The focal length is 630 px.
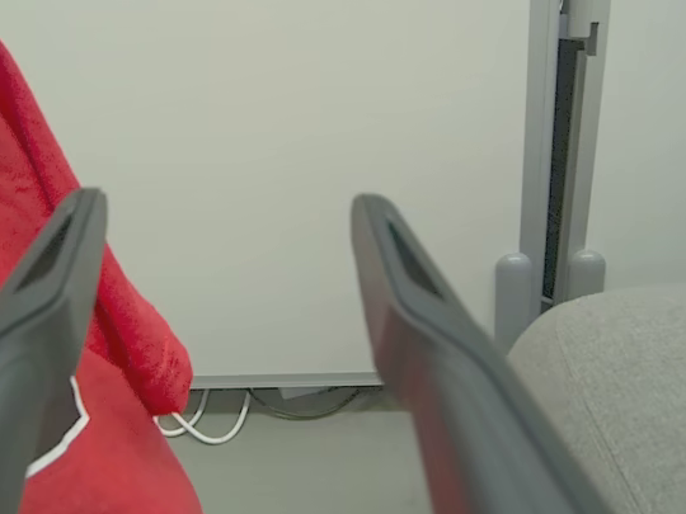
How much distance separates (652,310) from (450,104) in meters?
0.310

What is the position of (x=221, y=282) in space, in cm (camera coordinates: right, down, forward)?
(-15.3, 3.3, 77.8)

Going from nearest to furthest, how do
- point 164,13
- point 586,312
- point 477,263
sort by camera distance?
point 586,312
point 164,13
point 477,263

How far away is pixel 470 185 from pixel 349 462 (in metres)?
0.375

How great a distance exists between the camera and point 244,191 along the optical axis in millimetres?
723

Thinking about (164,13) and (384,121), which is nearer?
(164,13)

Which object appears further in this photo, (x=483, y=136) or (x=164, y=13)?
(x=483, y=136)

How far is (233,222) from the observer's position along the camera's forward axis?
74.1 cm

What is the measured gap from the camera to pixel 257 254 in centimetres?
76.3

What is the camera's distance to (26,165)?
15.8 cm

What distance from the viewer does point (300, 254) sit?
76.6cm

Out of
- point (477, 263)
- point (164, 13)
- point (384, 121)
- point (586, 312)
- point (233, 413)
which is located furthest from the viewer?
point (233, 413)

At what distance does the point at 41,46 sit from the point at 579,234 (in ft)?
2.142

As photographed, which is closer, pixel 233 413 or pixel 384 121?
pixel 384 121

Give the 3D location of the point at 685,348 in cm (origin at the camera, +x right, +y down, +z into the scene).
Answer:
(20.7, 5.4, 42.6)

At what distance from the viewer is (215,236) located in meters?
0.748

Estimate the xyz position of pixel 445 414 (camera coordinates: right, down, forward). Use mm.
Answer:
(11, 18, 76)

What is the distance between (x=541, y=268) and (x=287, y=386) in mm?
353

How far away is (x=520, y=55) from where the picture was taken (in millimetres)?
670

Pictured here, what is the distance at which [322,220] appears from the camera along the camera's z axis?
0.746 m

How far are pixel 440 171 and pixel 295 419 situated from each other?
40.0cm

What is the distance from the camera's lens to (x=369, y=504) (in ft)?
2.533

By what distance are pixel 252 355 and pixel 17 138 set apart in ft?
2.277
